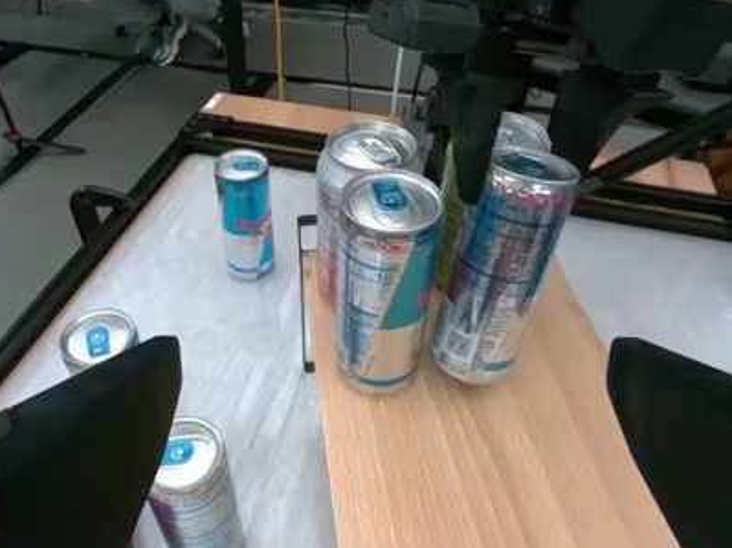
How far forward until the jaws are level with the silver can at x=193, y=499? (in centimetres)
17.9 centimetres

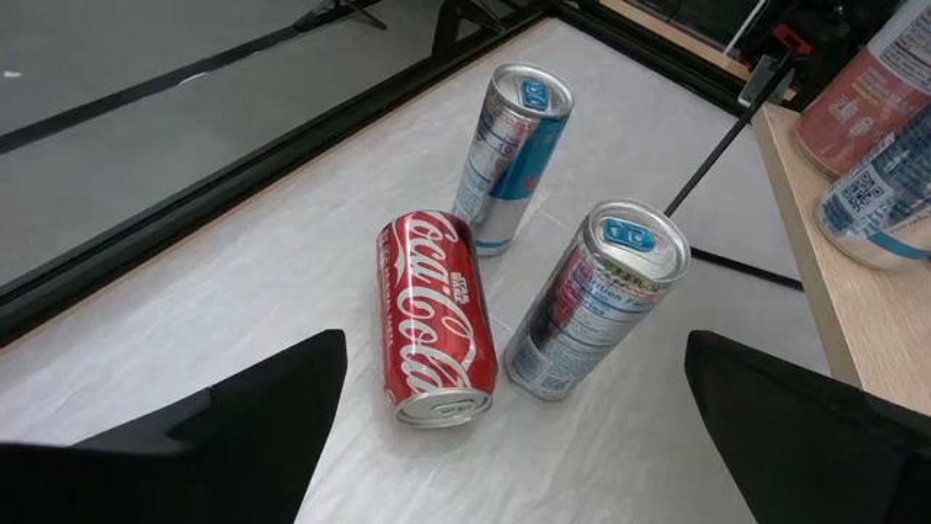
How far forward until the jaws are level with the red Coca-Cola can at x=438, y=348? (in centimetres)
11.5 centimetres

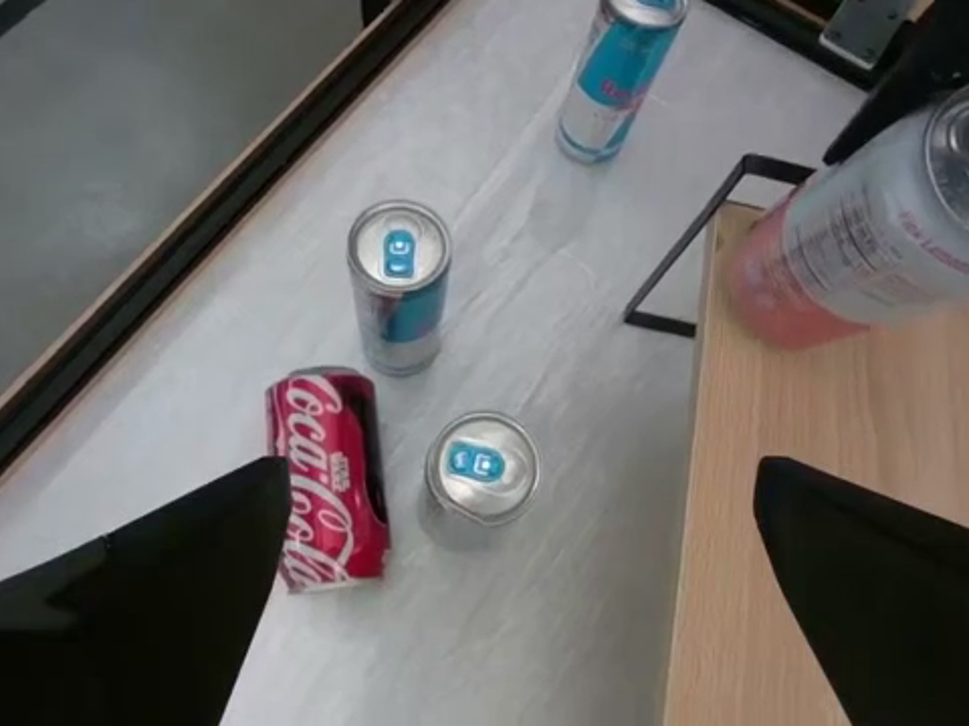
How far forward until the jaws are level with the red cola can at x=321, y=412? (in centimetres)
23.6 centimetres

